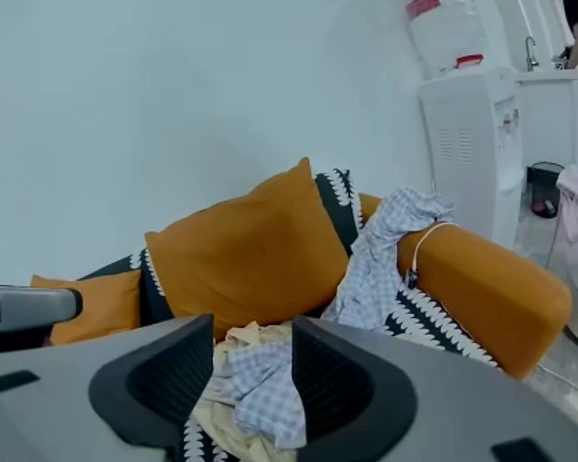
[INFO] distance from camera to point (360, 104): 636 millimetres
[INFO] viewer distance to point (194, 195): 593 millimetres
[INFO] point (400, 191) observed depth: 463 millimetres
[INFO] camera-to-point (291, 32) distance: 497 millimetres
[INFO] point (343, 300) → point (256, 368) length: 247 millimetres
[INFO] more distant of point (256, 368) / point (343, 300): point (343, 300)
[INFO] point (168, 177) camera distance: 552 millimetres
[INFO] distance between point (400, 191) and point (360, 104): 375 millimetres
